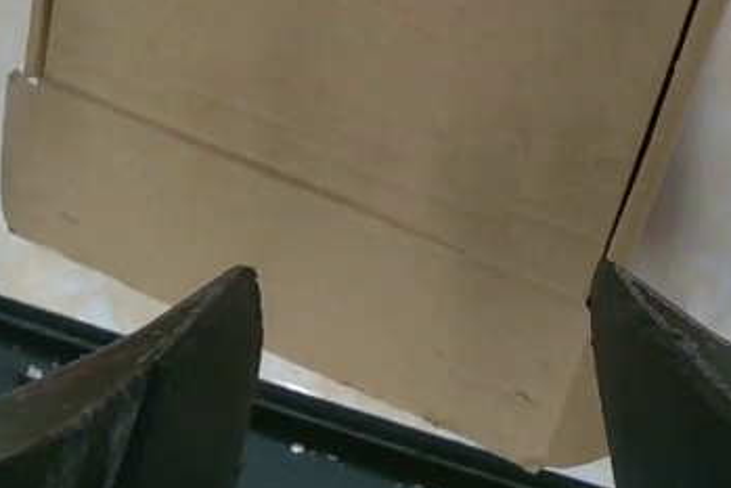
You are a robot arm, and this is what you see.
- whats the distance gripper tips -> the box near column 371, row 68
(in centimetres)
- Around 7.4 centimeters.
